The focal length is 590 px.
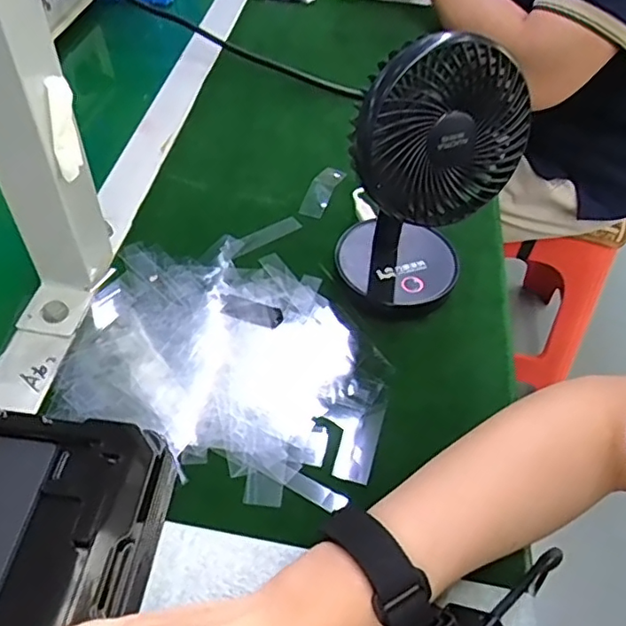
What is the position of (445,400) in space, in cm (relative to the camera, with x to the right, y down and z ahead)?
(8.8, 5.8, 39.6)

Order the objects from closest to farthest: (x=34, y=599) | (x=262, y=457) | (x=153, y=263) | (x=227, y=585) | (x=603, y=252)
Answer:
(x=34, y=599) < (x=227, y=585) < (x=262, y=457) < (x=153, y=263) < (x=603, y=252)

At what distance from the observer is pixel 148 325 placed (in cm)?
41.7

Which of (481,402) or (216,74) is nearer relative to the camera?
(481,402)

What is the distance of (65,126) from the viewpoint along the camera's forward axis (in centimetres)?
34.5

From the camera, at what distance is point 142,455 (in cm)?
30.4

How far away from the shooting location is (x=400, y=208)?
34.5 cm

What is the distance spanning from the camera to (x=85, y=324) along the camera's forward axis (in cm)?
41.6

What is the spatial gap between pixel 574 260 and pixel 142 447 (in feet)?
3.549

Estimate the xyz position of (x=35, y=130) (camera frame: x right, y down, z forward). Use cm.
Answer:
(-15.6, -10.2, 33.3)

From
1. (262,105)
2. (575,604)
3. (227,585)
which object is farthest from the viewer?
(575,604)

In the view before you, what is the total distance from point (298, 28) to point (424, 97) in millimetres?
470

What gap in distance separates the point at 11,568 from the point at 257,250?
27.6 centimetres

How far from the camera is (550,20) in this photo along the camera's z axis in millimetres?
705

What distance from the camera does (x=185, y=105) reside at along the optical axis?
1.964ft

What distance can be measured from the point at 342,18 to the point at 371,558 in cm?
69.4

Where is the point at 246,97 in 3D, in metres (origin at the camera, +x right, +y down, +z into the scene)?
(-0.068, -0.223, 0.616)

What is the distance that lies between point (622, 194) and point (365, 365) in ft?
2.768

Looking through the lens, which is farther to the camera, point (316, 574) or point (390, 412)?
point (390, 412)

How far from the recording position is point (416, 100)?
0.310m

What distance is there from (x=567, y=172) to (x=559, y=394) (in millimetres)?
714

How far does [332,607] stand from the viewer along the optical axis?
25.7 centimetres

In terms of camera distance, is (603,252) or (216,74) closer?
(216,74)
